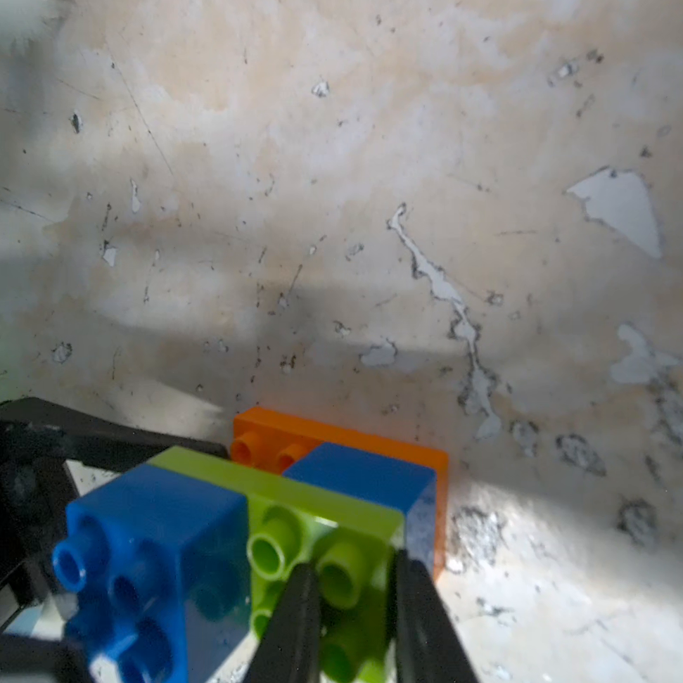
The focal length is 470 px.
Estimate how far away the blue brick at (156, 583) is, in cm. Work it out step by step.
Real size ≈ 3.8 cm
Opposite edges: (59, 581), (249, 586)
Size in pixels = √((249 - 59)² + (586 - 581)²) = 190 px
Depth = focal length × real size / size in pixels = 470 × 3.8 / 190 = 9.4 cm
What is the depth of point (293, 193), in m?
0.123
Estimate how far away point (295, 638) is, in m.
0.073
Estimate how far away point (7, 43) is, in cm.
16.8
